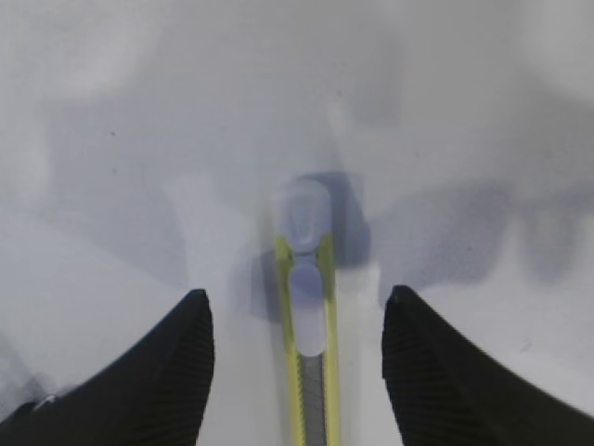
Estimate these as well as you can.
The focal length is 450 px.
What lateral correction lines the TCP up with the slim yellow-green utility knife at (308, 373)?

4 mm to the right

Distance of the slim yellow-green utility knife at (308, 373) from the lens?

131 mm

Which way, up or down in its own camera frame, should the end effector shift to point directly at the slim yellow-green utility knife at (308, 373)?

Down

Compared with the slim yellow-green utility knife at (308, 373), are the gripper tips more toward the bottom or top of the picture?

Top

